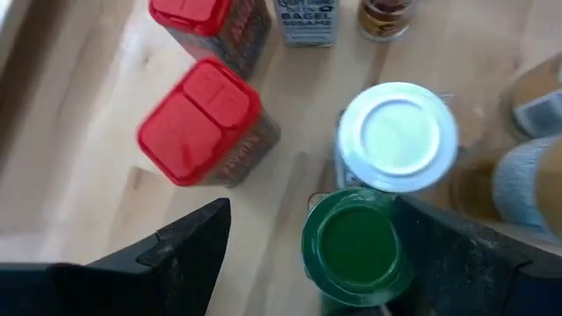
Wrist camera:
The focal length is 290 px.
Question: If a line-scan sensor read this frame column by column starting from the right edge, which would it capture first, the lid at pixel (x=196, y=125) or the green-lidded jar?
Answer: The green-lidded jar

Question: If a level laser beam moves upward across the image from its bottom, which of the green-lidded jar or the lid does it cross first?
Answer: The green-lidded jar

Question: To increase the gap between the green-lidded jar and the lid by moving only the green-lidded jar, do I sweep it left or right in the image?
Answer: Right

